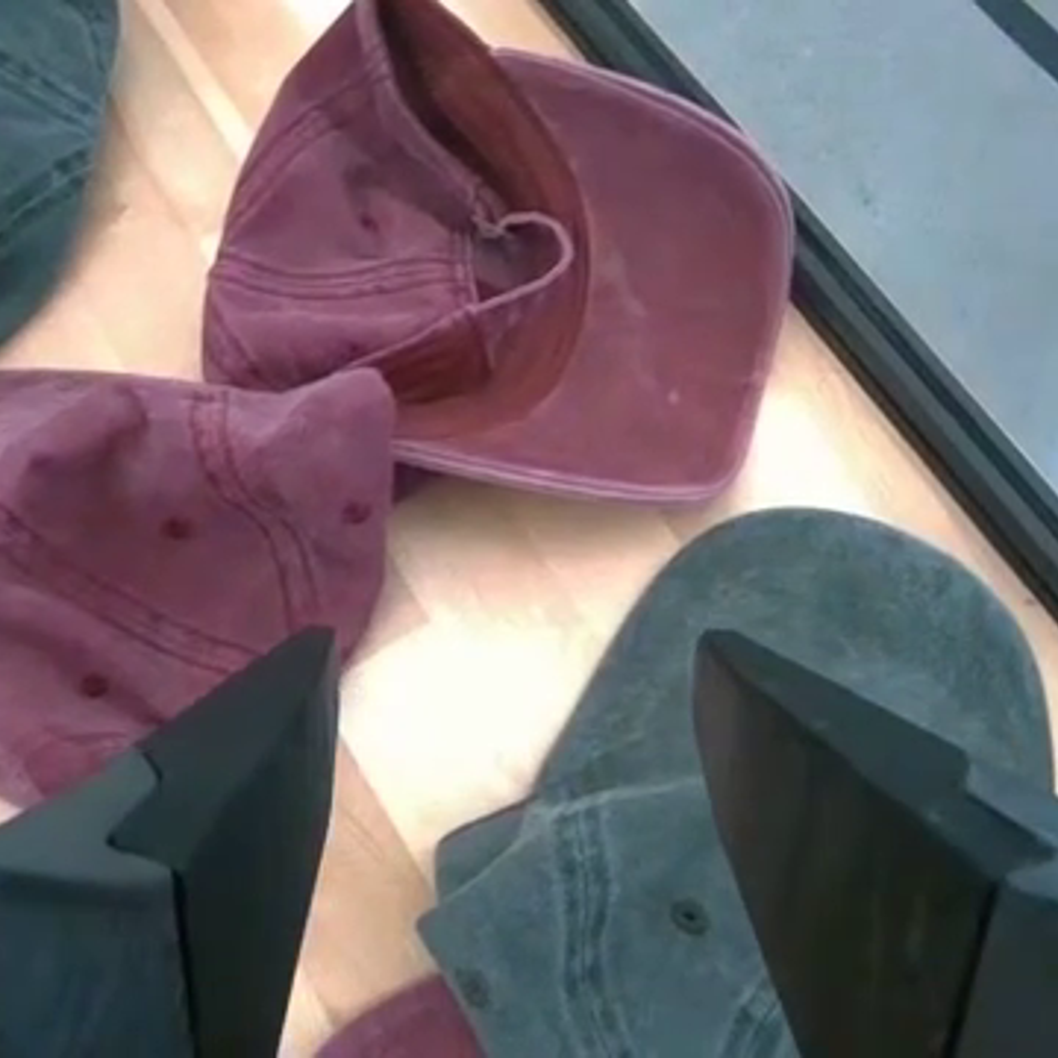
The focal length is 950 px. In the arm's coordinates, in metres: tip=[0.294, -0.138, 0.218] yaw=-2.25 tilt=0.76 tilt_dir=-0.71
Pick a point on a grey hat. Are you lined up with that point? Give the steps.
Grey hat: at (589, 938)
Going straight down, the gripper lands at: (436, 841)
Offset right in the picture ≈ 0.036 m
Offset up in the picture ≈ -0.029 m
Picture right, in the arm's axes = (cos(yaw), sin(yaw)) = (cos(-2.25), sin(-2.25)) = (-0.628, -0.778)
Picture up, in the arm's axes = (-sin(yaw), cos(yaw)) = (0.778, -0.628)
Move = offset right × picture right + offset up × picture up = 0.036 × (-0.628, -0.778) + (-0.029) × (0.778, -0.628) = (-0.045, -0.010) m
Goal = tip + move = (0.294, -0.138) + (-0.045, -0.010) = (0.249, -0.148) m
Distance to move = √((-0.045)² + (-0.010)²) = 0.046 m
Lined up (within 0.02 m)? 0.046 ≥ 0.02, so no
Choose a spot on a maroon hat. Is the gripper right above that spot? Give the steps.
Maroon hat: at (66, 533)
Going straight down, the gripper lands at: (436, 841)
Offset right in the picture ≈ -0.115 m
Offset up in the picture ≈ 0.083 m
Picture right, in the arm's axes = (cos(yaw), sin(yaw)) = (cos(-2.25), sin(-2.25)) = (-0.628, -0.778)
Picture up, in the arm's axes = (-sin(yaw), cos(yaw)) = (0.778, -0.628)
Move = offset right × picture right + offset up × picture up = -0.115 × (-0.628, -0.778) + 0.083 × (0.778, -0.628) = (0.137, 0.037) m
Goal = tip + move = (0.294, -0.138) + (0.137, 0.037) = (0.431, -0.101) m
Distance to move = √(0.137² + 0.037²) = 0.142 m
Lined up (within 0.02 m)? 0.142 ≥ 0.02, so no
